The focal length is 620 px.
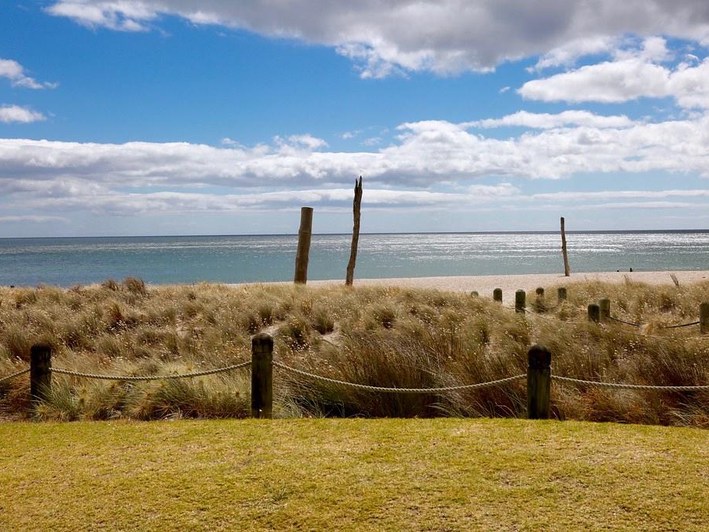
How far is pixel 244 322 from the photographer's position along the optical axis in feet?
39.3

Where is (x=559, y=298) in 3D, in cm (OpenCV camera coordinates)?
(512, 82, 1525)

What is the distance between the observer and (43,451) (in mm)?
5288

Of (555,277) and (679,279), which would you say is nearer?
(679,279)

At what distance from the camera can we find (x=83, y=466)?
4.83 metres

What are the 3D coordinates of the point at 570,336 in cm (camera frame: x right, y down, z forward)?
(308, 100, 874)

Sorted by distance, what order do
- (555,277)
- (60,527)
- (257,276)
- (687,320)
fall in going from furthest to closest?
(257,276) → (555,277) → (687,320) → (60,527)

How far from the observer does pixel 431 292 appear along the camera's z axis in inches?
572

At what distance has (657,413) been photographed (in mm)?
6271

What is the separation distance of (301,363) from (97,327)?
5739mm

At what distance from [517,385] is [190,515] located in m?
3.99

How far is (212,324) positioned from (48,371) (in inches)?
196

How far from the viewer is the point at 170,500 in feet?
13.6

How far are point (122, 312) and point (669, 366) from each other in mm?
10226

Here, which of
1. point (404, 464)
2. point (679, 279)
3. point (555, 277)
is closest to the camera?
point (404, 464)

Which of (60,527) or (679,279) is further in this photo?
(679,279)

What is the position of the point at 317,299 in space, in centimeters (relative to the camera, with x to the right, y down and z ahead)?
(-80, 73, 1348)

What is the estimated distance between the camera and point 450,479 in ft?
14.3

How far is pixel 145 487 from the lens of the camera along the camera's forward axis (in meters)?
4.36

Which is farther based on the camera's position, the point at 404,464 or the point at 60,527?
the point at 404,464

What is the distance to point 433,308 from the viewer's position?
1246cm

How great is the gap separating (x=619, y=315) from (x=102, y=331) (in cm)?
1056

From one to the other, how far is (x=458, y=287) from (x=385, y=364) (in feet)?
72.7
